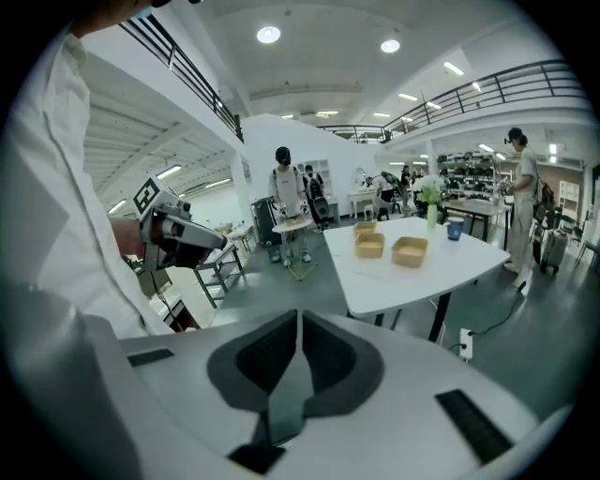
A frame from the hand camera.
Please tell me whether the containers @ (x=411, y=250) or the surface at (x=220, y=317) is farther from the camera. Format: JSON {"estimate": "surface at (x=220, y=317)"}
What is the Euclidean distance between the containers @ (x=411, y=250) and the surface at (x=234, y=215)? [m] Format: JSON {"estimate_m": 5.41}
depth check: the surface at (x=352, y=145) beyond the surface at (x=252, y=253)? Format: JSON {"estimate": true}
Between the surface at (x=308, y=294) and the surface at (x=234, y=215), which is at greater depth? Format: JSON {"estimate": "surface at (x=234, y=215)"}
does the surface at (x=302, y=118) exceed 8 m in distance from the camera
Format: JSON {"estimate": false}
